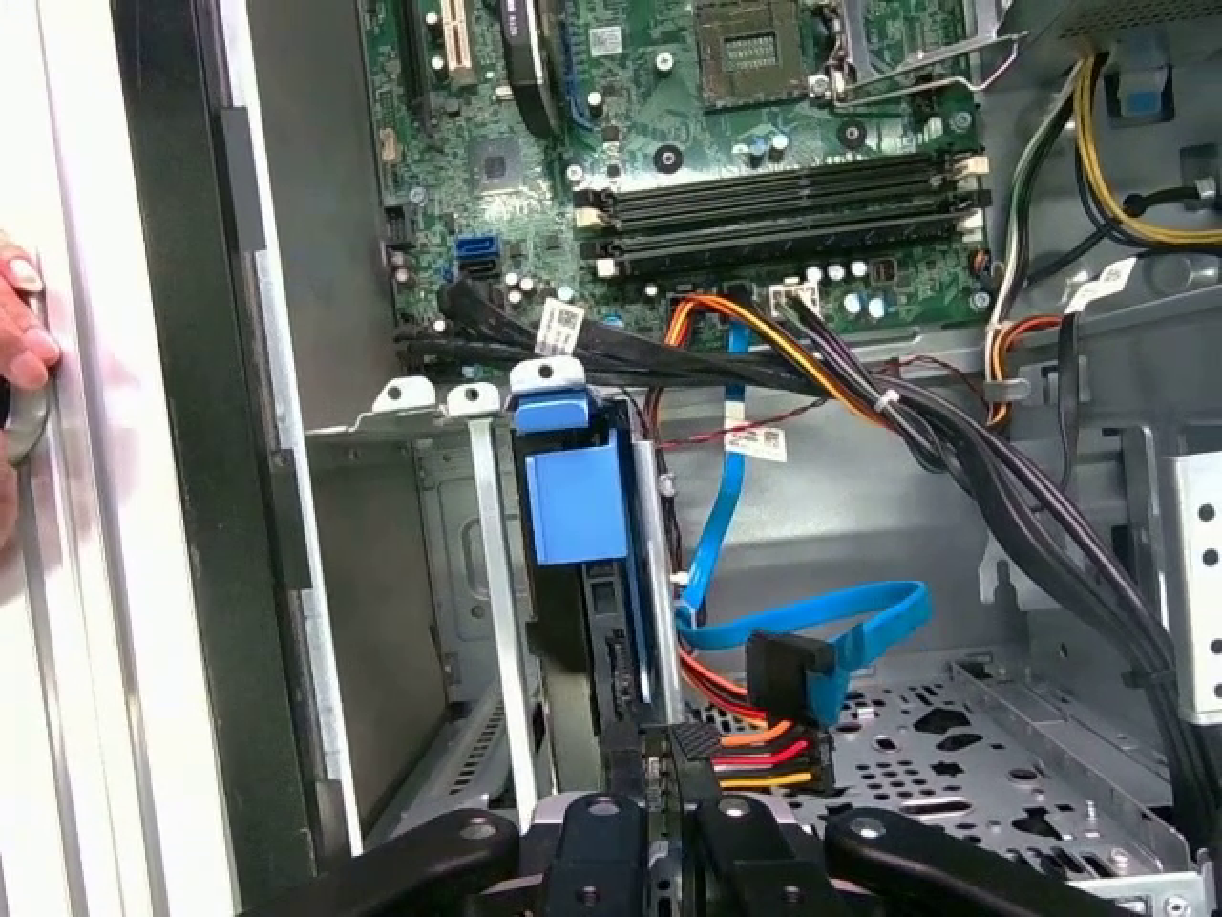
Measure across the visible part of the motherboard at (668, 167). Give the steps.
True size ≈ 24.4 cm
Edges: (380, 167), (986, 167)
Size in the image = 986 - 380 = 606 px
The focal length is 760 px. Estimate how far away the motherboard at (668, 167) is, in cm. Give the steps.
Distance = focal length * true size / size in the image = 760 * 24.4 / 606 = 30.6 cm
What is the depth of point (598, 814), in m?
0.111
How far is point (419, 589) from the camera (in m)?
0.318
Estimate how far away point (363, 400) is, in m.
0.255
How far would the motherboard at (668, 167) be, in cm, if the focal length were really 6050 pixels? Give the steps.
Distance = focal length * true size / size in the image = 6050 * 24.4 / 606 = 243.6 cm
